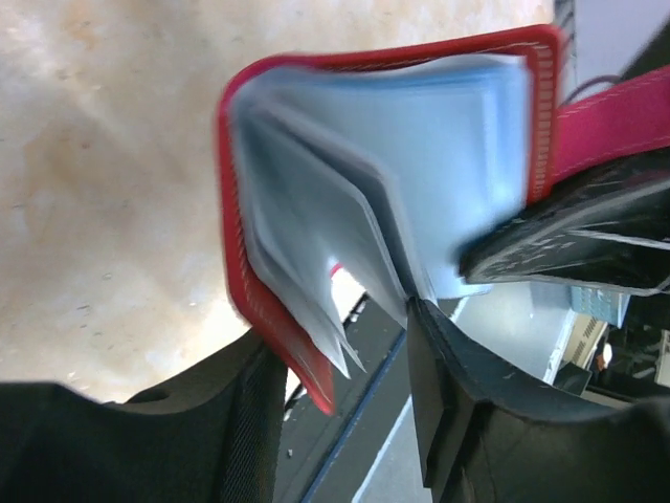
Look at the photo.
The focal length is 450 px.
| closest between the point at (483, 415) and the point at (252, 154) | point at (483, 415) |
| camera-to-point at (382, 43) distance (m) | 0.287 |
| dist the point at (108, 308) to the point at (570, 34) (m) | 0.662 |
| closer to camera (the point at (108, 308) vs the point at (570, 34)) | point at (108, 308) |
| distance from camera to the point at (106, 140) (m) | 0.170 |
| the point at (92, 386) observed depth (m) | 0.181 |
